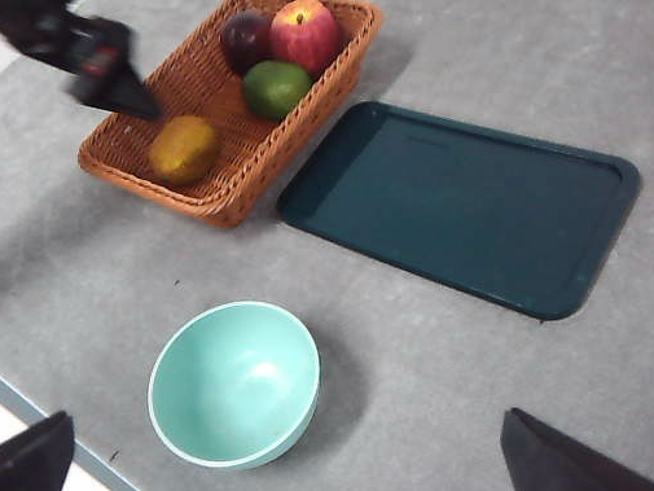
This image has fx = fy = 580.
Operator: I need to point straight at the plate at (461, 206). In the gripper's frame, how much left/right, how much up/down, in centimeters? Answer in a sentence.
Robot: The alignment correction needed for the plate at (461, 206) in the tool frame is 14.5 cm to the right and 4.1 cm down.
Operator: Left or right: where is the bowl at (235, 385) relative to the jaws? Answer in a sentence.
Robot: For alignment with the bowl at (235, 385), the direction of travel is left.
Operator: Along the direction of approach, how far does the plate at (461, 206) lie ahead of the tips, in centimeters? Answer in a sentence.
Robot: In the pointing direction, the distance still to close between the jaws and the plate at (461, 206) is 37.4 cm.
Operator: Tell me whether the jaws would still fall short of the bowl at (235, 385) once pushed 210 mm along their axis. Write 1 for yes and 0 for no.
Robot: 1
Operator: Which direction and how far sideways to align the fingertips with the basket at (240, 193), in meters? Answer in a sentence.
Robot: The side offset from the fingertips to the basket at (240, 193) works out to 0.040 m to the left.
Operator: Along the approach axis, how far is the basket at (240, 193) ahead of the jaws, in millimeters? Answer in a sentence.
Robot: The basket at (240, 193) lies ahead of the gripper tips, along the gripper axis, by 378 mm.
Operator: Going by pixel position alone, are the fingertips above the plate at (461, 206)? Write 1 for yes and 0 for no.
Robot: 0.
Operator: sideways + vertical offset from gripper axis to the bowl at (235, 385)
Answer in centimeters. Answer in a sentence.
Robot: In the gripper's frame, pointing the fingers straight at the bowl at (235, 385) calls for a shift of 4.0 cm to the left and 15.5 cm down.
